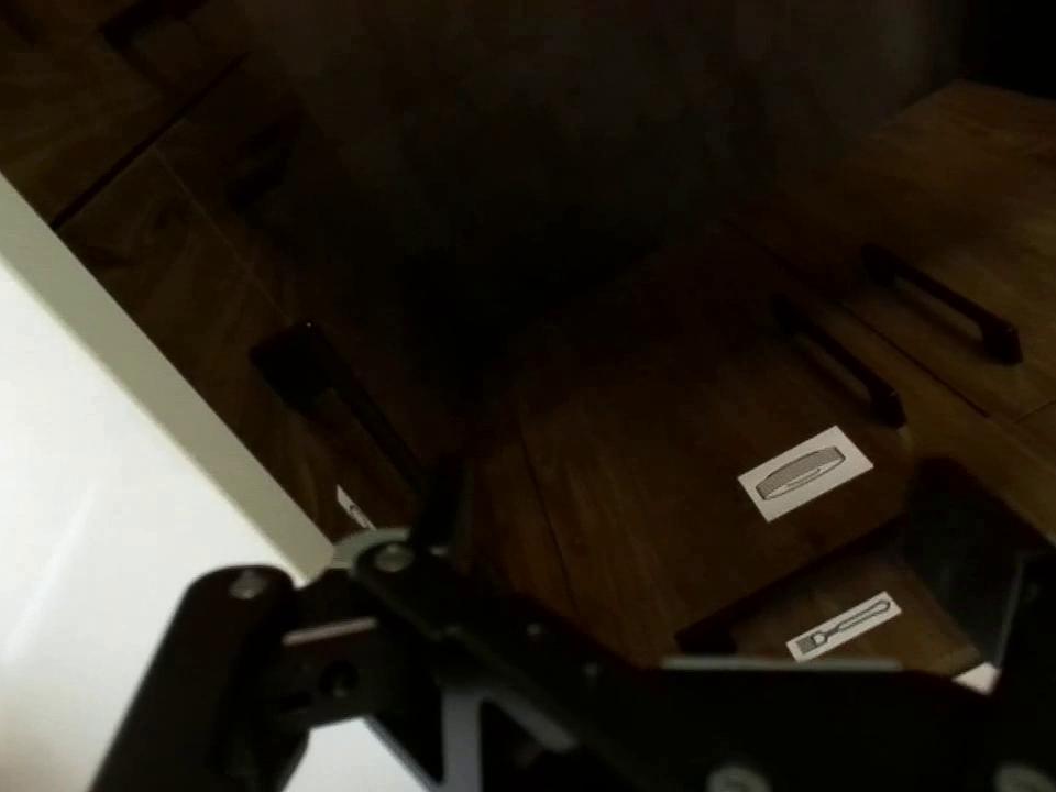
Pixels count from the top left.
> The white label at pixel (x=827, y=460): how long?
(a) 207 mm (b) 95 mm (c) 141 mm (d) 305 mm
b
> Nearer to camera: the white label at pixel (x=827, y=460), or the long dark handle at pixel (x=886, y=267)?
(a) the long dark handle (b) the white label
b
